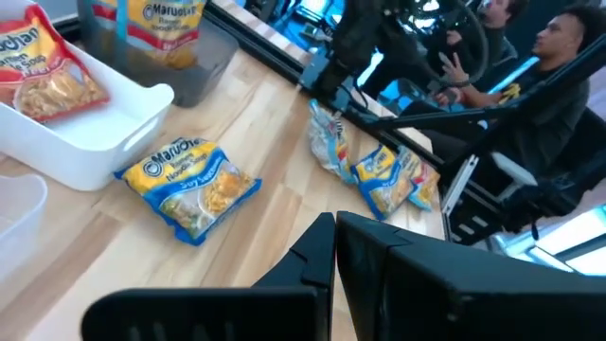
Which way should a wrist camera swing, left or right, to re-center its view from the blue-trimmed Maruchan packet seen at (186,179) to the red-trimmed packet seen at (49,88)?
(1) left
(2) right
(1)
Which direction, left or right, would you tug the blue-trimmed Maruchan packet seen at (186,179) to get it farther from the middle of the image?
(1) right
(2) left
(2)
